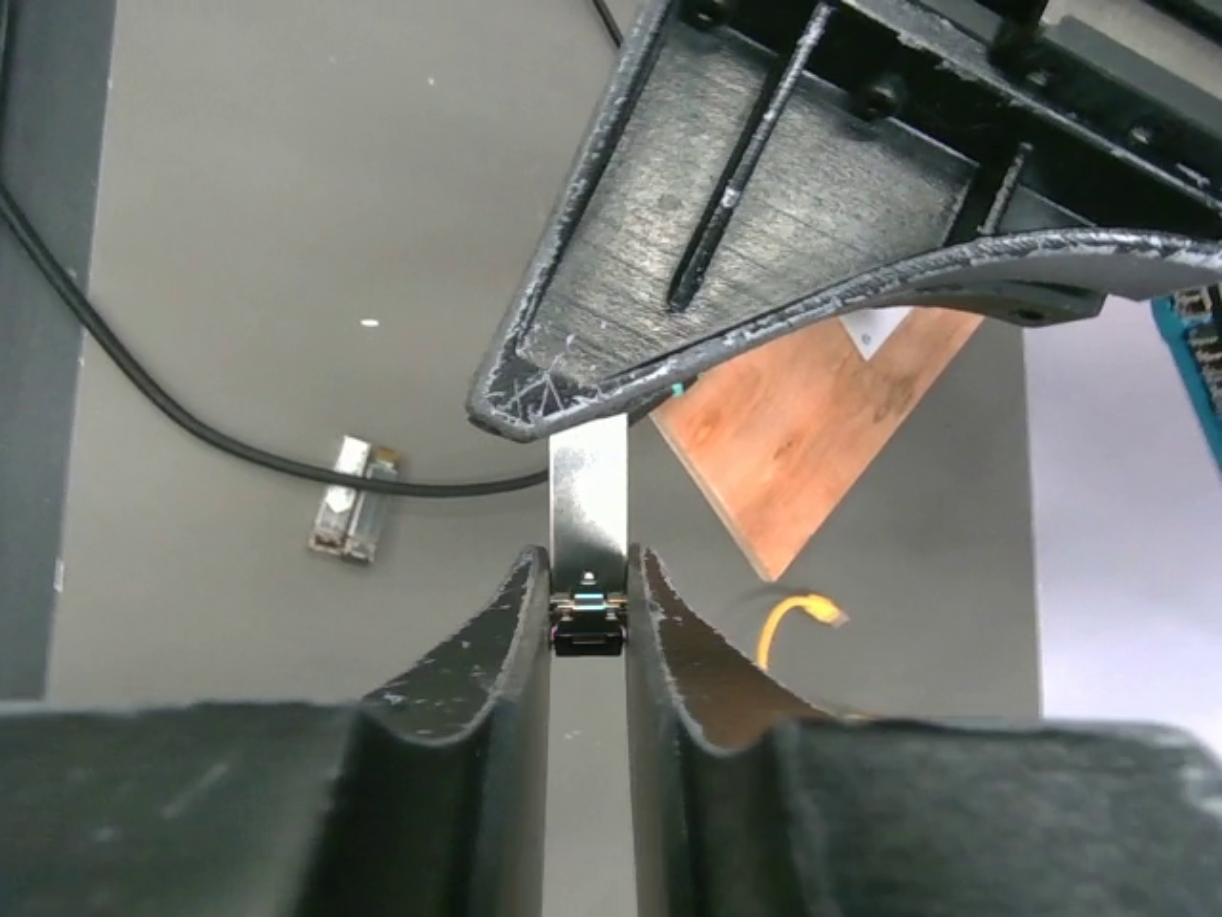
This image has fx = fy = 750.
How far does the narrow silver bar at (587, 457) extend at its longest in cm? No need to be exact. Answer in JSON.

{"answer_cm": 3}

